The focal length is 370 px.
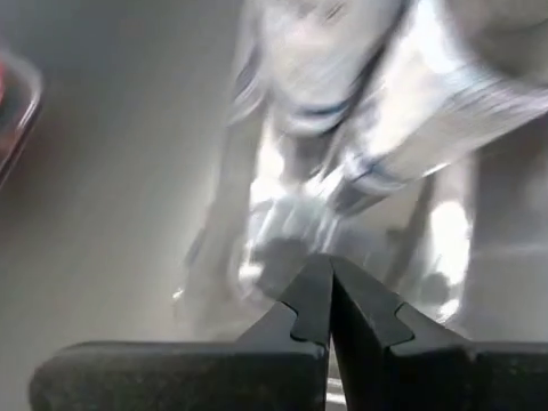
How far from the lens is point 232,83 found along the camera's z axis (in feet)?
0.847

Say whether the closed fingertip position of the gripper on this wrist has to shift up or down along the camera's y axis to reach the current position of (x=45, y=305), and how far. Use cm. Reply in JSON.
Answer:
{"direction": "down", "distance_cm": 4.5}

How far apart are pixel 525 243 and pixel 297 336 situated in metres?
0.247

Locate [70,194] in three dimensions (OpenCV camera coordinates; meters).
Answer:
(-0.136, -0.007, 0.254)

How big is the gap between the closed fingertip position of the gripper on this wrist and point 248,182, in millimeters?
148

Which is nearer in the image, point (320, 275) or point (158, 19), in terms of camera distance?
point (320, 275)

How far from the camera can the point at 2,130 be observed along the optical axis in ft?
0.851

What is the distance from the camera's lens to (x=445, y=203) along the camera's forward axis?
0.778ft

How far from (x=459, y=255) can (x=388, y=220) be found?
0.052 metres

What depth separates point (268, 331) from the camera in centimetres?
6.2

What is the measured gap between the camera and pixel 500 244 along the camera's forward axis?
0.242 m

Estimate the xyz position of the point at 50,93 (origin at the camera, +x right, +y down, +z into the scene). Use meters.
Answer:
(-0.153, -0.077, 0.262)

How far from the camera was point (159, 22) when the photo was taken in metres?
0.265

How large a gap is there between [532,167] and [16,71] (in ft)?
1.192

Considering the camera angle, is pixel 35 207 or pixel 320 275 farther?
pixel 35 207

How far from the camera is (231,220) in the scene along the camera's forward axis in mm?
246

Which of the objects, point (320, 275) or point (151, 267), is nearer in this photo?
point (320, 275)

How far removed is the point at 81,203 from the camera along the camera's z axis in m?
0.253

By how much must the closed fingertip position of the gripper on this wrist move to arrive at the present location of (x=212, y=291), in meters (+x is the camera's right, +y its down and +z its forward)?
(-0.055, 0.036, 0.133)

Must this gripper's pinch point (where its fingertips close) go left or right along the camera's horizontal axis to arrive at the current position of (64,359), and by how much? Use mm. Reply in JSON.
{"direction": "left", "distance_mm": 36}

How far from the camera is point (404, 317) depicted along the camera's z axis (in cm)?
6.6

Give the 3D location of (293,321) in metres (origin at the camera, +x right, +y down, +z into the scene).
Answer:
(0.004, 0.021, 0.066)

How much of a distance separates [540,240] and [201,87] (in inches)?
10.06

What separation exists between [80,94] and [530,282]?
1.094 feet

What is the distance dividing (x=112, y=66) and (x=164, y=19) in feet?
0.162
